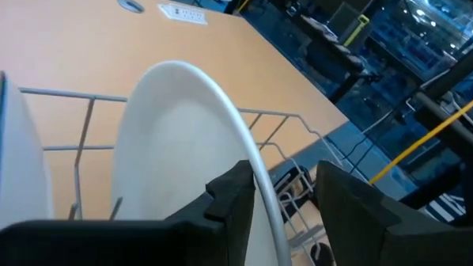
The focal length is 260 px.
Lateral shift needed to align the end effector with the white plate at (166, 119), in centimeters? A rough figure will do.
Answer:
Around 7 cm left.
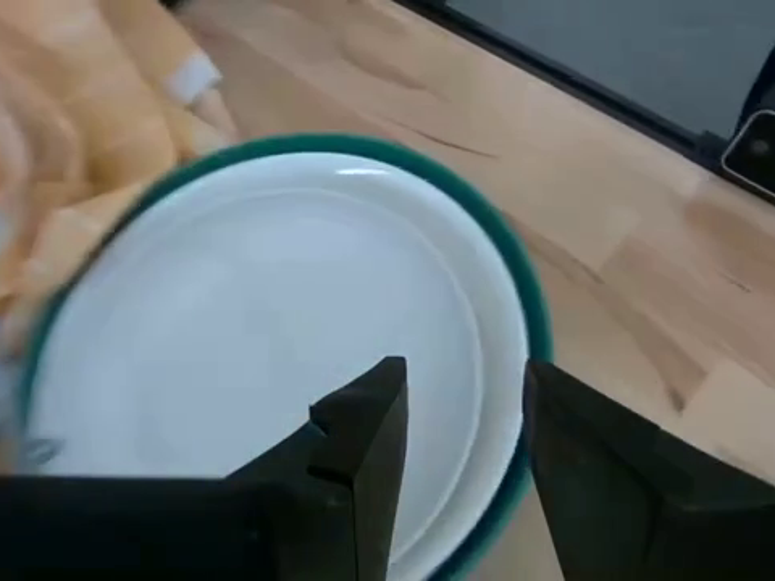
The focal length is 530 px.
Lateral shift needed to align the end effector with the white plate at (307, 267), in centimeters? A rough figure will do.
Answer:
Around 6 cm left.
